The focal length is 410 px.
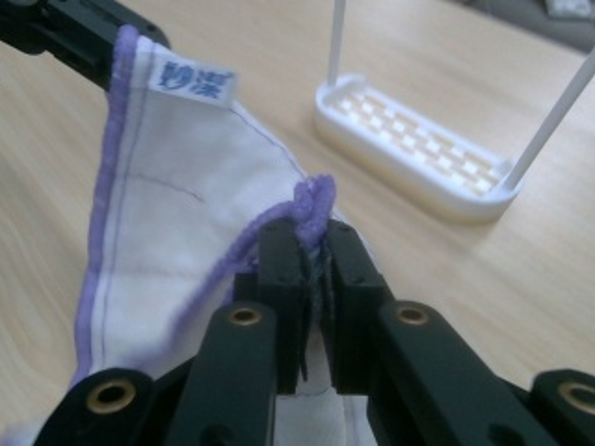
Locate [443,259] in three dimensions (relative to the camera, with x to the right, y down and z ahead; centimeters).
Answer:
(9.3, 2.3, 26.8)

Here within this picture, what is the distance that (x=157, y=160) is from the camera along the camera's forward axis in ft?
0.461

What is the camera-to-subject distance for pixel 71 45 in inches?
5.61

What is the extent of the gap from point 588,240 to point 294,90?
252 millimetres

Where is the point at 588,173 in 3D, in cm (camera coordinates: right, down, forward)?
(22.2, -3.8, 32.7)

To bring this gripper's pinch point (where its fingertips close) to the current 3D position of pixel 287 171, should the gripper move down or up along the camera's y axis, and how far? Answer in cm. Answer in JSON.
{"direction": "up", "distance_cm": 2.4}

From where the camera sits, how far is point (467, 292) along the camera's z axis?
0.254m

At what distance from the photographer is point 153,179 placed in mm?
142

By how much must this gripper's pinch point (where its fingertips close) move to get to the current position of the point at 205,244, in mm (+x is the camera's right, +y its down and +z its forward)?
(-31, 1, 22)

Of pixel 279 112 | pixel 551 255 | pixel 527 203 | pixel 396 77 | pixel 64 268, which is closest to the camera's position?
pixel 64 268

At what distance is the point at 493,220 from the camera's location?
0.288m

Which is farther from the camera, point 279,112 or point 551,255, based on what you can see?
point 279,112

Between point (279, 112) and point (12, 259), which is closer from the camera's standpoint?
point (12, 259)

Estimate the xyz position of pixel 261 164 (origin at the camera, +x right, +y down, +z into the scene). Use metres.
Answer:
(-0.012, -0.020, 0.134)

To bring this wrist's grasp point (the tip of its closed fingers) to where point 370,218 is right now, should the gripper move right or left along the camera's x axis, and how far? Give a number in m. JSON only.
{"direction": "right", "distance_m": 0.050}

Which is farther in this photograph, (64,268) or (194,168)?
(64,268)

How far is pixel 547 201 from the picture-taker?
305 mm

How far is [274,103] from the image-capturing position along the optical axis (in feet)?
1.167

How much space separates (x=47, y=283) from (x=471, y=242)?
27.2cm

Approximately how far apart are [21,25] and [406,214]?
0.240m

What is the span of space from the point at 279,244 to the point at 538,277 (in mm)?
234

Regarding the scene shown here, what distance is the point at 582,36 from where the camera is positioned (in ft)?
5.722

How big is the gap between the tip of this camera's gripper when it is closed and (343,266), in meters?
0.033

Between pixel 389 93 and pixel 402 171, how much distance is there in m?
0.119

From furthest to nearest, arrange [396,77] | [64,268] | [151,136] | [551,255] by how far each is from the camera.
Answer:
[396,77], [551,255], [64,268], [151,136]

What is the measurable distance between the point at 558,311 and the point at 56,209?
0.328 meters

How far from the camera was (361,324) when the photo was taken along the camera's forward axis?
0.076 m
